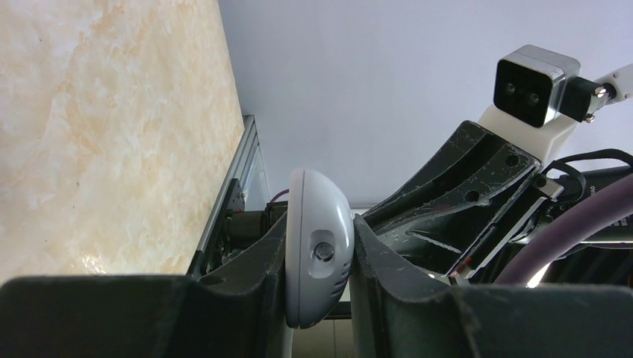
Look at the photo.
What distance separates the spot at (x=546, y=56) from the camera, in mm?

204

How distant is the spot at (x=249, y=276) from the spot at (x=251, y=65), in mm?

650

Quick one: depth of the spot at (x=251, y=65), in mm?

660

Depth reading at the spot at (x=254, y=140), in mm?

745

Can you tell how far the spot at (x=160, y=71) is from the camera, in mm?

340

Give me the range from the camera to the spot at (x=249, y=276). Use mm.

77

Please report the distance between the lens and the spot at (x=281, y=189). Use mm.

869

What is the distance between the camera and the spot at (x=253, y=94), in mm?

700

